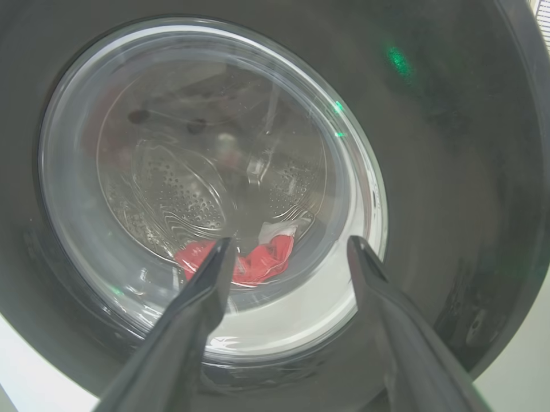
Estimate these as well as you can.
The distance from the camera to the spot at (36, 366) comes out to 348 millimetres.
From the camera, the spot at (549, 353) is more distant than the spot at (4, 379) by 262 millimetres.
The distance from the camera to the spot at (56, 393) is 366 millimetres.
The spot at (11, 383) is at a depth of 359 millimetres.
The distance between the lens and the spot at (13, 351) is 338 millimetres.
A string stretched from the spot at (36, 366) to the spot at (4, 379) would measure 58 millimetres.
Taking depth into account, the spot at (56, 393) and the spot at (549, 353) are 993 millimetres apart.
